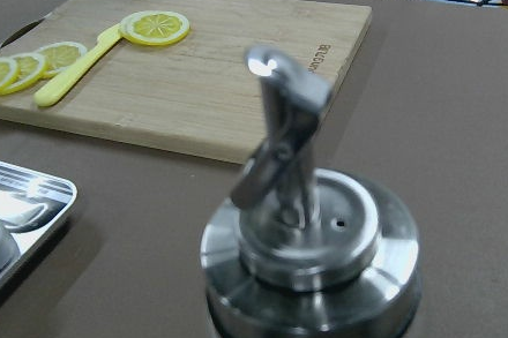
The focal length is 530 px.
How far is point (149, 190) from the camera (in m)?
0.378
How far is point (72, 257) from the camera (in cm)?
33.8
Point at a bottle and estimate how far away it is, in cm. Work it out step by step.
Location: (309, 248)
Edges: (201, 258), (419, 250)
Apparent size = √((419 − 201)² + (258 − 250)²) = 218 px
Physical size ≈ 5.0 cm
Depth = focal length × physical size ÷ apparent size = 530 × 5.0 ÷ 218 = 12.2 cm
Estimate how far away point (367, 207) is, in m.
0.121
